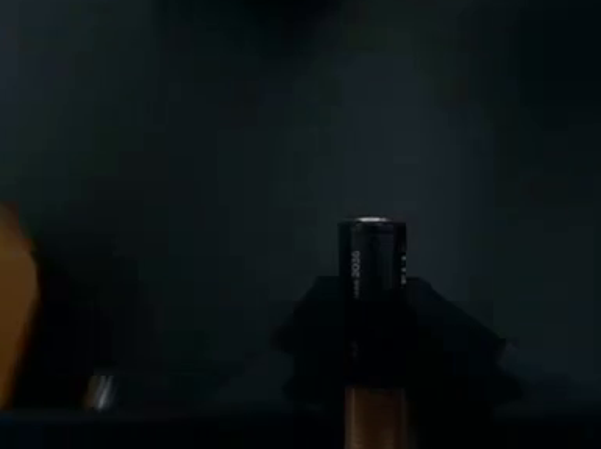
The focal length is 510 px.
In the end effector frame, what up/down move lines me up with the copper-ended battery @ column 369, row 261?
Answer:
up by 0.012 m
